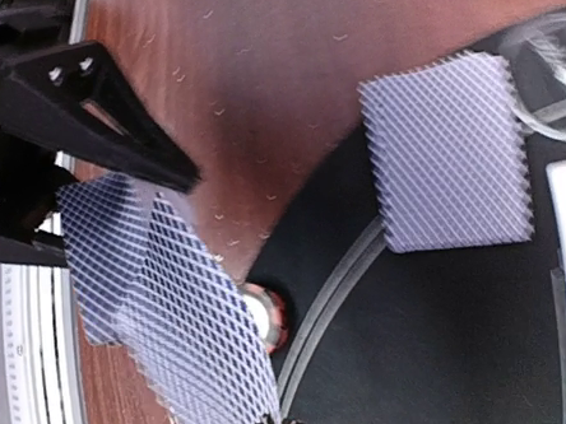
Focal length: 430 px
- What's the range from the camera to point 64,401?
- about 30.4 centimetres
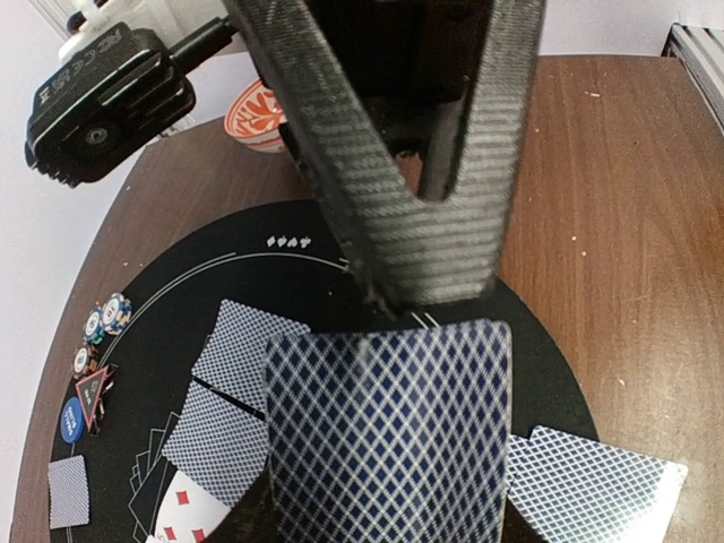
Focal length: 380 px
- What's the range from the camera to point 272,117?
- about 33.5 centimetres
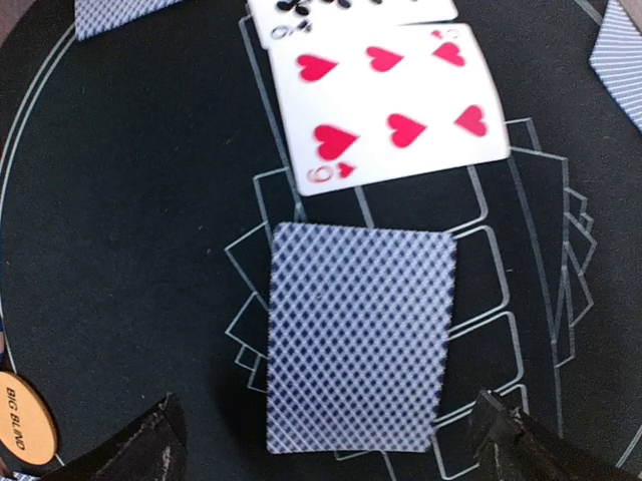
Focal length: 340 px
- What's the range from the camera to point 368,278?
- about 11.2 centimetres
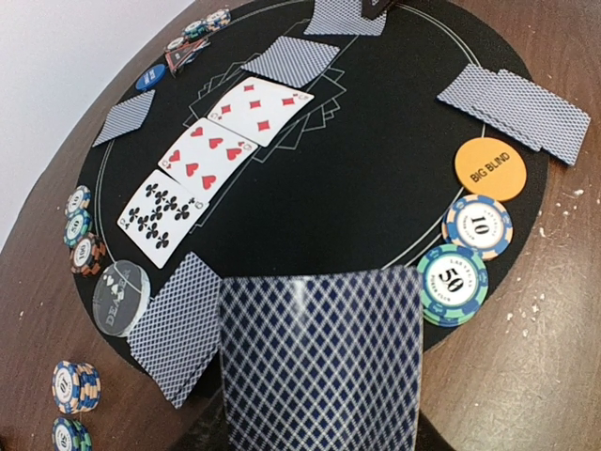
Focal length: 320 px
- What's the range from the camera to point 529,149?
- about 17.3 centimetres
